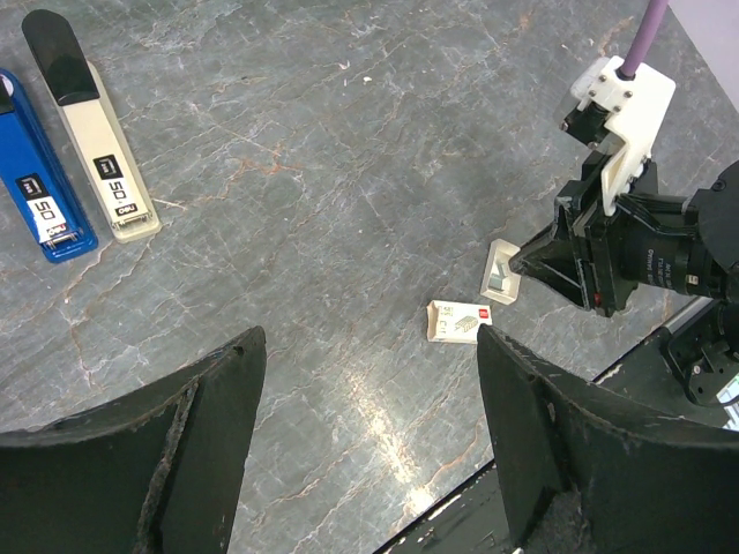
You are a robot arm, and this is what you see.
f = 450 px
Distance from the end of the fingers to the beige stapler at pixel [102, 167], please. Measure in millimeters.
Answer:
247mm.
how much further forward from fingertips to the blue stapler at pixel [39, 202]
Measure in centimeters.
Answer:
13.6cm.
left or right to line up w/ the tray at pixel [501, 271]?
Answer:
Right.
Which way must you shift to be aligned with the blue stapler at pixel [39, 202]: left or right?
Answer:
Left.
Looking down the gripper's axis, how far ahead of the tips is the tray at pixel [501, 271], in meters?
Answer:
0.188m.
